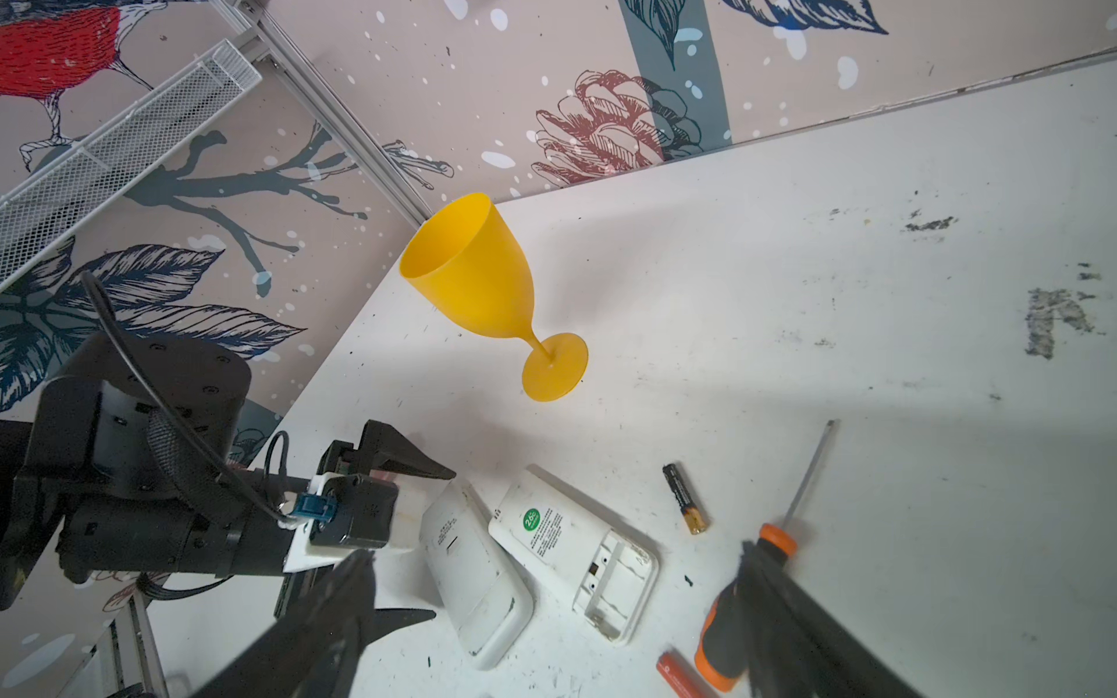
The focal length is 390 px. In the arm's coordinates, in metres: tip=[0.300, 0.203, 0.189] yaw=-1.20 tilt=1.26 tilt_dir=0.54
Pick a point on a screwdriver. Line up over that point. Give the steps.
Screwdriver: pixel (722, 634)
Spot straight below the gripper: (698, 652)
Gap right in the image ≈ 0.013 m
Gap up in the image ≈ 0.006 m
Image right, in the arm's axes = (cos(yaw), sin(yaw)) = (cos(-1.20), sin(-1.20)) = (0.362, -0.932)
Image up, in the arm's axes = (-sin(yaw), cos(yaw)) = (0.932, 0.362)
Move = gap right × image right + gap up × image up = 0.013 × (0.362, -0.932) + 0.006 × (0.932, 0.362) = (0.010, -0.010) m
Goal = tip + move = (0.300, 0.203) + (0.010, -0.010) = (0.310, 0.193) m
Distance to move = √(0.010² + (-0.010)²) = 0.014 m
Lined up before the move (within 0.02 m)? 0.014 < 0.02, so yes
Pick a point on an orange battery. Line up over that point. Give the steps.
Orange battery: pixel (679, 673)
Spot straight below the gripper: (698, 652)
Gap right in the image ≈ -0.015 m
Gap up in the image ≈ -0.006 m
Image right, in the arm's axes = (cos(yaw), sin(yaw)) = (cos(-1.20), sin(-1.20)) = (0.362, -0.932)
Image up, in the arm's axes = (-sin(yaw), cos(yaw)) = (0.932, 0.362)
Move = gap right × image right + gap up × image up = -0.015 × (0.362, -0.932) + (-0.006) × (0.932, 0.362) = (-0.011, 0.012) m
Goal = tip + move = (0.300, 0.203) + (-0.011, 0.012) = (0.289, 0.215) m
Distance to move = √((-0.011)² + 0.012²) = 0.016 m
Lined up before the move (within 0.02 m)? 0.016 < 0.02, so yes
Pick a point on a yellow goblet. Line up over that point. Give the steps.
Yellow goblet: pixel (477, 272)
Spot straight below the gripper: (698, 652)
Gap right in the image ≈ -0.072 m
Gap up in the image ≈ 0.187 m
Image right, in the arm's axes = (cos(yaw), sin(yaw)) = (cos(-1.20), sin(-1.20)) = (0.362, -0.932)
Image up, in the arm's axes = (-sin(yaw), cos(yaw)) = (0.932, 0.362)
Move = gap right × image right + gap up × image up = -0.072 × (0.362, -0.932) + 0.187 × (0.932, 0.362) = (0.148, 0.135) m
Goal = tip + move = (0.300, 0.203) + (0.148, 0.135) = (0.448, 0.338) m
Distance to move = √(0.148² + 0.135²) = 0.200 m
Lined up before the move (within 0.02 m)? 0.200 ≥ 0.02, so no
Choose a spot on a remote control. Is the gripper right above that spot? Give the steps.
Remote control: pixel (571, 544)
Spot straight below the gripper: (698, 652)
Gap right in the image ≈ -0.071 m
Gap up in the image ≈ 0.060 m
Image right, in the arm's axes = (cos(yaw), sin(yaw)) = (cos(-1.20), sin(-1.20)) = (0.362, -0.932)
Image up, in the arm's axes = (-sin(yaw), cos(yaw)) = (0.932, 0.362)
Move = gap right × image right + gap up × image up = -0.071 × (0.362, -0.932) + 0.060 × (0.932, 0.362) = (0.030, 0.088) m
Goal = tip + move = (0.300, 0.203) + (0.030, 0.088) = (0.330, 0.291) m
Distance to move = √(0.030² + 0.088²) = 0.093 m
Lined up (within 0.02 m)? 0.093 ≥ 0.02, so no
